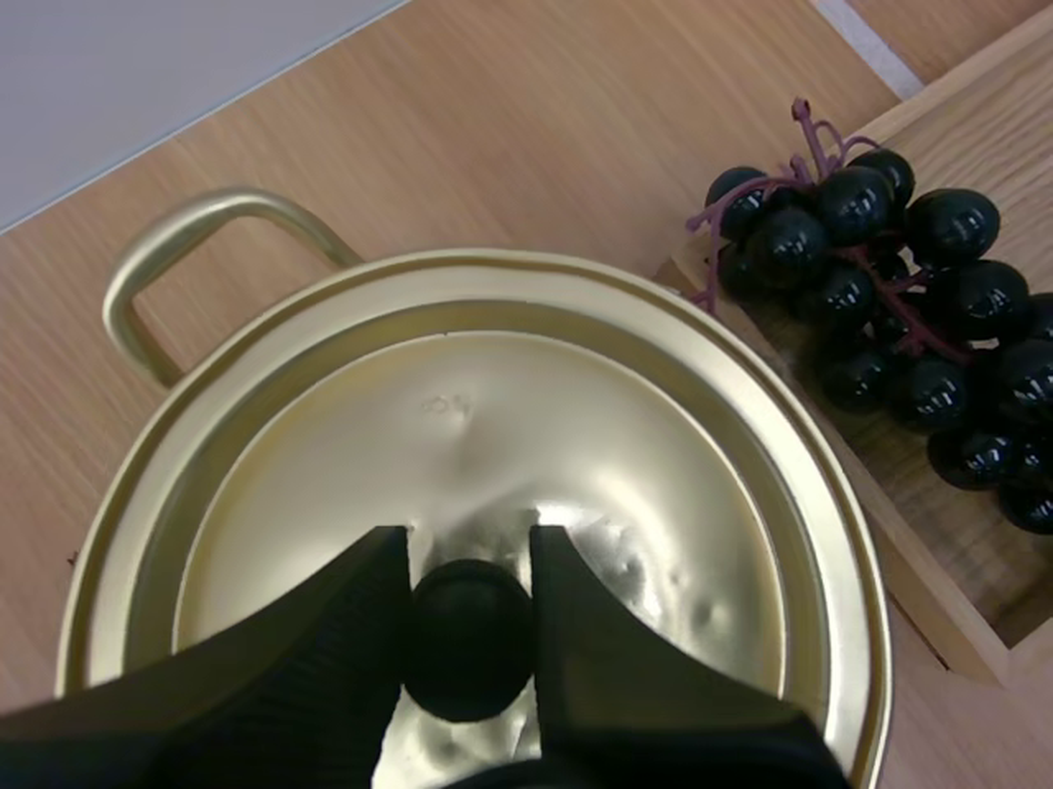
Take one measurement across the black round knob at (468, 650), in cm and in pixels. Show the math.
Physical size ≈ 2.8 cm
Edges: (468, 559), (468, 722)
Size in the image = 722 - 559 = 163 px
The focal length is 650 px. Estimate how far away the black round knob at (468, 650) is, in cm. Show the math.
Depth = focal length · physical size / size in the image = 650 · 2.8 / 163 = 11.2 cm
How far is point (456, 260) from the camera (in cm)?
14.7
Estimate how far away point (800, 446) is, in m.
0.141
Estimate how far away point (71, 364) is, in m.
0.218
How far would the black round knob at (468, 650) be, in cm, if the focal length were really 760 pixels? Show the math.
Depth = focal length · physical size / size in the image = 760 · 2.8 / 163 = 13.1 cm
